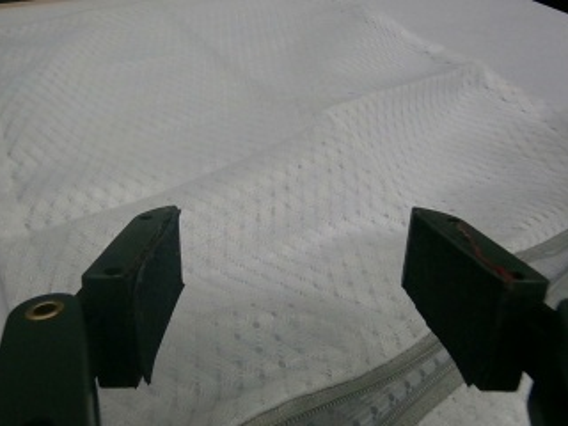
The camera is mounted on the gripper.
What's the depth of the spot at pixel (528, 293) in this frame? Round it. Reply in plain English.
I'd estimate 7 centimeters.
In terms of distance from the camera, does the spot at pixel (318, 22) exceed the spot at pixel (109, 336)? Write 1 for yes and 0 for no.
1
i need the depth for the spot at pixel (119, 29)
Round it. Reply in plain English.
Depth: 25 centimeters.
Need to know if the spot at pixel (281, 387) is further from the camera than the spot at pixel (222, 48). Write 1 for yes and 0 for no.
0
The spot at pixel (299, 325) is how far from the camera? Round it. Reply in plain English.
12 centimeters.
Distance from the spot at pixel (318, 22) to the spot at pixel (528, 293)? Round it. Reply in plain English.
It comes to 28 centimeters.
